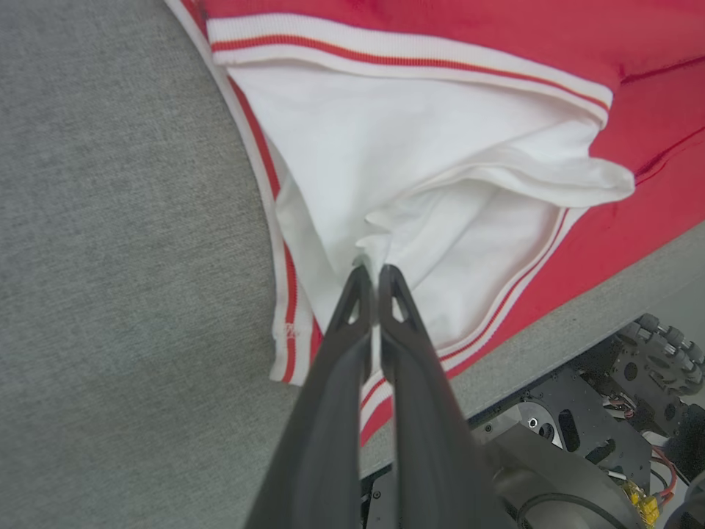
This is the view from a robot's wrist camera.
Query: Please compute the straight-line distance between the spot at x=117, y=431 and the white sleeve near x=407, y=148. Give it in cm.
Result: Just about 15.7 centimetres.
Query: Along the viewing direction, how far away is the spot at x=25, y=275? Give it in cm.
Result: It's 12.6 centimetres away.
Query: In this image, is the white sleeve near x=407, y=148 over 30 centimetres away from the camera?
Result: no
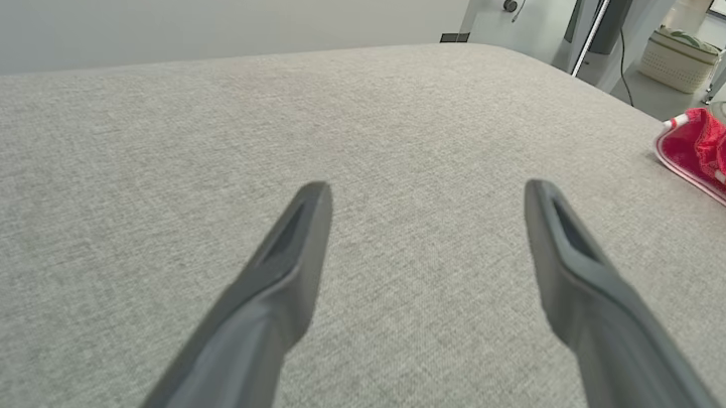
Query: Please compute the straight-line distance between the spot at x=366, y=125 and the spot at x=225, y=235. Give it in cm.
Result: Just about 12.2 centimetres.
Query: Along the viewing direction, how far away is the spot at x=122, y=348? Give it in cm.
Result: It's 13.9 centimetres away.
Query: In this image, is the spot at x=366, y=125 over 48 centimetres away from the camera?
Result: no
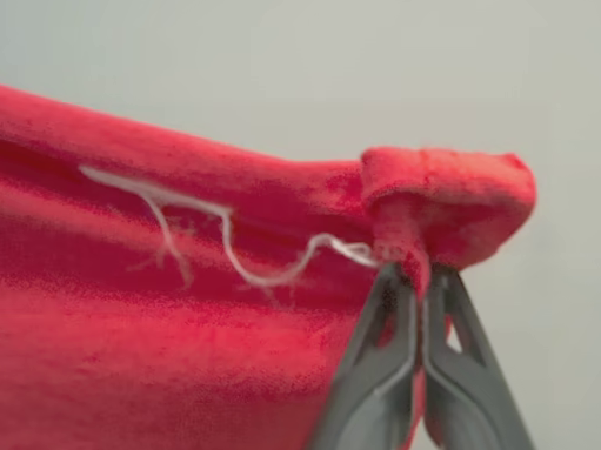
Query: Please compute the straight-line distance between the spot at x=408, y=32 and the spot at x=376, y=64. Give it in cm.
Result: Just about 3.5 centimetres.
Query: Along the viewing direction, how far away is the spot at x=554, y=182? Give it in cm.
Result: It's 42.6 centimetres away.
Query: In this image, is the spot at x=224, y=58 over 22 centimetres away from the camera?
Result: yes
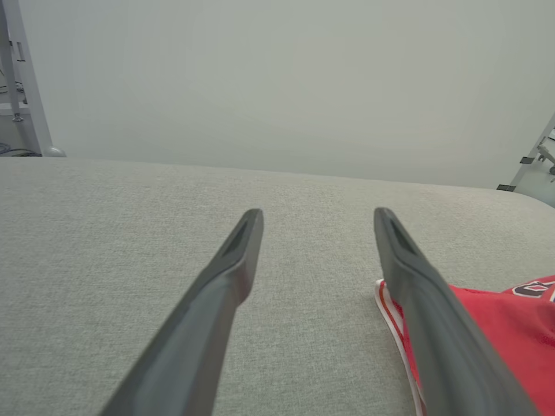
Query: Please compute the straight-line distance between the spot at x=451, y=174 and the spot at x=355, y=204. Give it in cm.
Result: Just about 51.1 centimetres.
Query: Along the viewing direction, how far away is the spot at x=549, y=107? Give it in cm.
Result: It's 62.0 centimetres away.
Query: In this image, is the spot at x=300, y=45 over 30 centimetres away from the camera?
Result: yes
